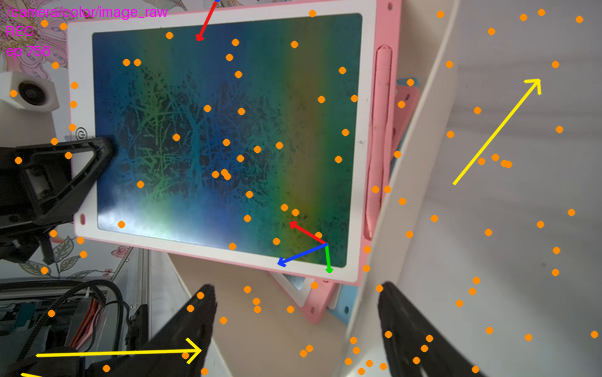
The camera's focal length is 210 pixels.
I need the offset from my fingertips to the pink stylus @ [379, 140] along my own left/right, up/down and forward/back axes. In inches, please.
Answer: right by 2.1 inches / up by 2.0 inches / forward by 2.6 inches
